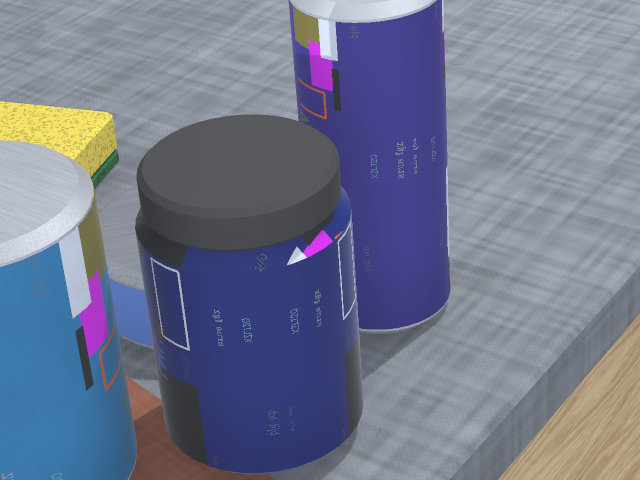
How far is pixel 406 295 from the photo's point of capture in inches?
21.97

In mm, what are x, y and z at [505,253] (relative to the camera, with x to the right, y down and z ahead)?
(75, 5, 611)

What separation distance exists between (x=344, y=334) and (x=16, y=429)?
107 mm

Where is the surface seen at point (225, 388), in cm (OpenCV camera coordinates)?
(-3.0, 4.7, 48.0)

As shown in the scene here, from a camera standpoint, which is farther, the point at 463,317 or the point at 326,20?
the point at 463,317

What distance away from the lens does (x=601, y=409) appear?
6.013ft

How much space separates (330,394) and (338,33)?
119 millimetres

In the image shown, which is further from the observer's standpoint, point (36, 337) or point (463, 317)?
point (463, 317)

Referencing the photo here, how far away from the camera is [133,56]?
2.595 feet

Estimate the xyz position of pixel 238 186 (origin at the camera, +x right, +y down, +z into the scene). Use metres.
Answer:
(-0.025, -0.016, 0.460)

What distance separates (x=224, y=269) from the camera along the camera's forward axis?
0.46 metres

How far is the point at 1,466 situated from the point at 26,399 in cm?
2.6

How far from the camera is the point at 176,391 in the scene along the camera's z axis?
1.620 ft

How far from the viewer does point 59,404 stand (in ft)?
1.51

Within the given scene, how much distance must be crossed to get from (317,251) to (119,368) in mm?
78

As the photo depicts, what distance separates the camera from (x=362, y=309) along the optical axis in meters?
0.56

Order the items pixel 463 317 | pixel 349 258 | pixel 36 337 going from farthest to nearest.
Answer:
pixel 463 317, pixel 349 258, pixel 36 337

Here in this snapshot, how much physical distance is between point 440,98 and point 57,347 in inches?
6.48

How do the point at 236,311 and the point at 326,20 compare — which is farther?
the point at 326,20

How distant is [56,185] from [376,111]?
0.12m

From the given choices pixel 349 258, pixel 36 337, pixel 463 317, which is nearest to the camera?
pixel 36 337

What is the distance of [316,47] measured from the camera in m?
0.51

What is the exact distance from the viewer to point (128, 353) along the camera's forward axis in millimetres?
571
